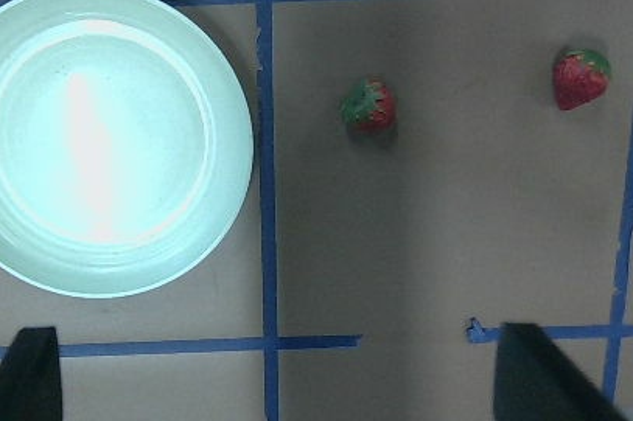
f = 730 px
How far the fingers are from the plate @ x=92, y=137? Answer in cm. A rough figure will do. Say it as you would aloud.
Thirty-two centimetres.
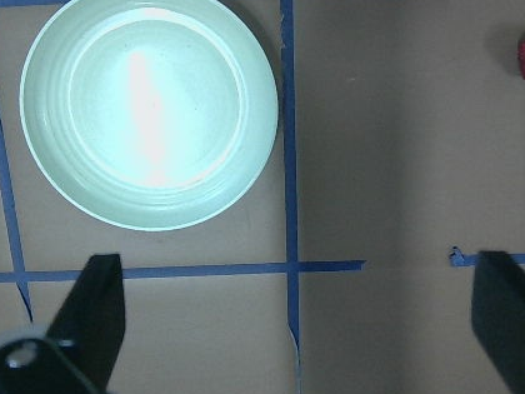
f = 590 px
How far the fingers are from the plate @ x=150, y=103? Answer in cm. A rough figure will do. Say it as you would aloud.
Thirty-two centimetres.
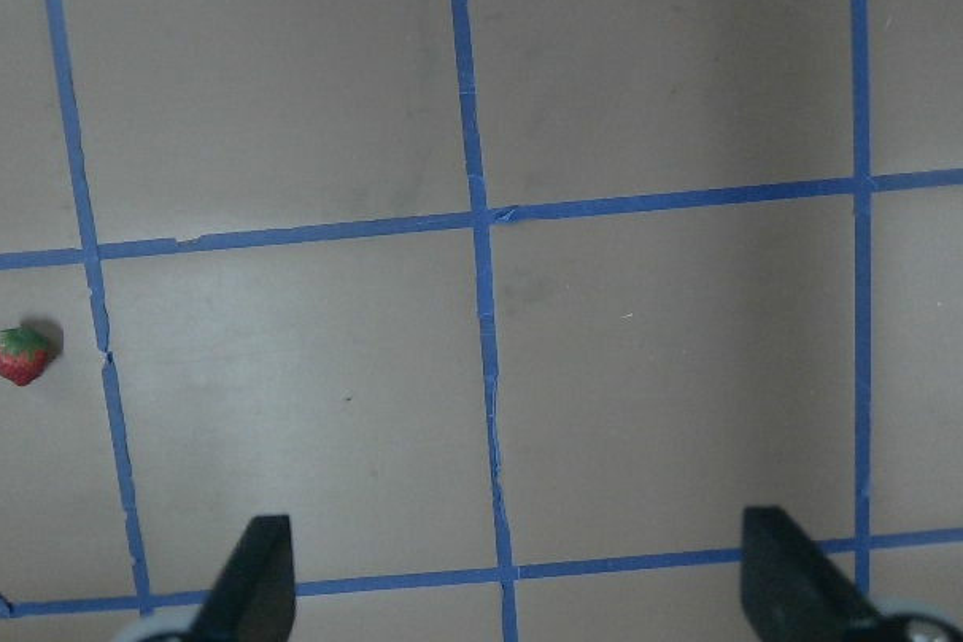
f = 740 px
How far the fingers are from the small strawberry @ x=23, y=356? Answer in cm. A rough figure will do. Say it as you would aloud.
Thirty-nine centimetres.
